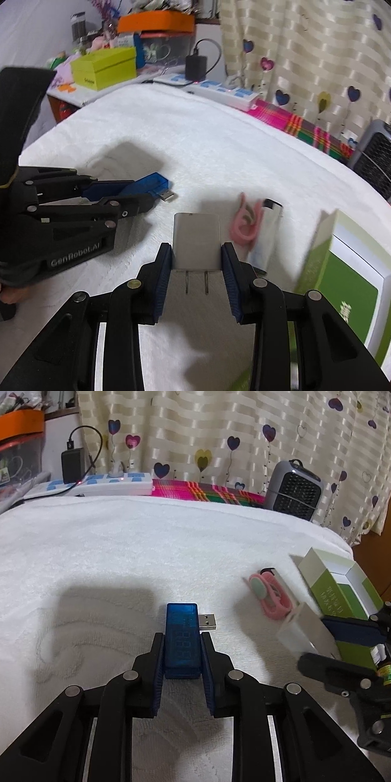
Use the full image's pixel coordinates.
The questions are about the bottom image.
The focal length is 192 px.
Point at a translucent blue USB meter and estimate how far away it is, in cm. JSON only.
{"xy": [182, 623], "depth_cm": 12.1}
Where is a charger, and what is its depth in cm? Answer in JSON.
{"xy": [302, 629], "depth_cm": 9.6}
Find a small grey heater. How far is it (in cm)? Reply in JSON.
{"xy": [293, 494], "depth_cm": 29.3}
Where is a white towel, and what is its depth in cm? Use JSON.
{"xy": [87, 564], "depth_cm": 16.1}
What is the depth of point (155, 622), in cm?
13.9
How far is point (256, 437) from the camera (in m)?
0.436
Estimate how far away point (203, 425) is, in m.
0.398
